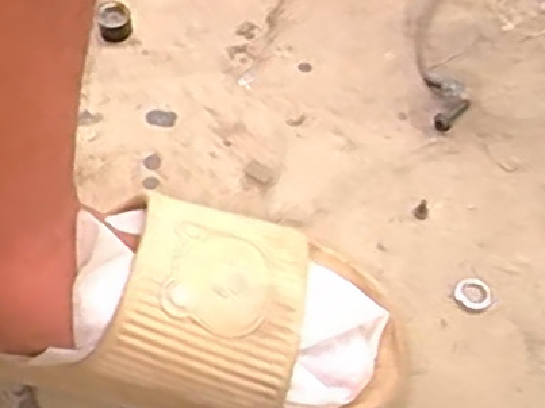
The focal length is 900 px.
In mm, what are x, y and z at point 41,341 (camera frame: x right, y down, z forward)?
(-109, 65, 430)

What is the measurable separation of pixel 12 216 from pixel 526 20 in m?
0.441

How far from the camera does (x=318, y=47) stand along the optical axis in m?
0.651

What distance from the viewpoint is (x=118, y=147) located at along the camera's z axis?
1.941ft

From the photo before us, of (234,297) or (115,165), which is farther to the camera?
(115,165)

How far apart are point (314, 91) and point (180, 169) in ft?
0.368

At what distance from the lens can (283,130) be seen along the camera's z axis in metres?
0.597

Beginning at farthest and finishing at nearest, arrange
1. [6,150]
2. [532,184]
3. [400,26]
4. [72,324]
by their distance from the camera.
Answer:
[400,26] → [532,184] → [72,324] → [6,150]

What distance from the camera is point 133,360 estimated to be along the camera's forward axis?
43.9cm

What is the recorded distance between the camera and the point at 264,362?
439mm

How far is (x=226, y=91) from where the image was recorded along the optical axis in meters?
0.621

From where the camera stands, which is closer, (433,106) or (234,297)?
(234,297)

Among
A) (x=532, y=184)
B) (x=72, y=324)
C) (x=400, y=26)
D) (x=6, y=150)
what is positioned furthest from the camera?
(x=400, y=26)

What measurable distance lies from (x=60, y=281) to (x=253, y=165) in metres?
0.200

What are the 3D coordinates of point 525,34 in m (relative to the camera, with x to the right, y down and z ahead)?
(0.188, -0.126, 0.660)

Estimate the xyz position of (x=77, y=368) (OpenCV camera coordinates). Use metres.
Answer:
(-0.099, 0.083, 0.460)

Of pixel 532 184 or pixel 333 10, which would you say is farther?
pixel 333 10

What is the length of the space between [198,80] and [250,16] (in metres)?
0.073

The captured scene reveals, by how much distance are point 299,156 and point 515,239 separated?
0.148 m

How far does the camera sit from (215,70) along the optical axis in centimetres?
63.2

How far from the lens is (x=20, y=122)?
1.085 ft

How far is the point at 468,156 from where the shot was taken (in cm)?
58.8

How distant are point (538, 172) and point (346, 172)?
12.6cm
